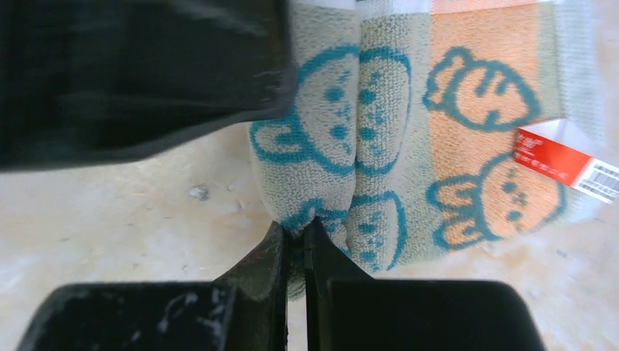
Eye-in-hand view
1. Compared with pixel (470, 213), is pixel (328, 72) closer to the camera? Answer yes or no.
yes
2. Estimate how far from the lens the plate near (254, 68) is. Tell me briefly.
This photo doesn't show any plate.
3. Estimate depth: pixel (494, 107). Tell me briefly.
Roughly 16.6 cm.
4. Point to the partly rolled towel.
(380, 124)
